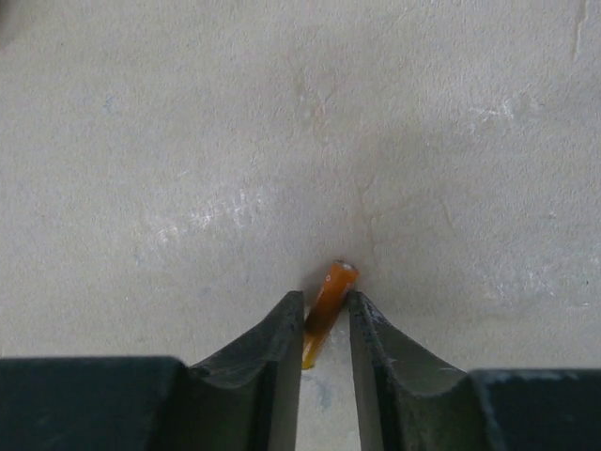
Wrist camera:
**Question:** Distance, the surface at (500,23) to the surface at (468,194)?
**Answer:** 2.1 inches

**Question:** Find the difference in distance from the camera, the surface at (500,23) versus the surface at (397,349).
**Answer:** 1.3 inches

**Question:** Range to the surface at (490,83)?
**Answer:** 5.0 inches

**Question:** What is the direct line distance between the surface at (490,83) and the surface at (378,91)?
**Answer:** 1.4 inches

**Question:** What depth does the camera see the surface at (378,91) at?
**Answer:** 5.2 inches

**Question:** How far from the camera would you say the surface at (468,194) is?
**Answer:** 5.3 inches

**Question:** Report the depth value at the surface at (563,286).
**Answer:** 5.3 inches

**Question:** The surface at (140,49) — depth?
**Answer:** 5.7 inches

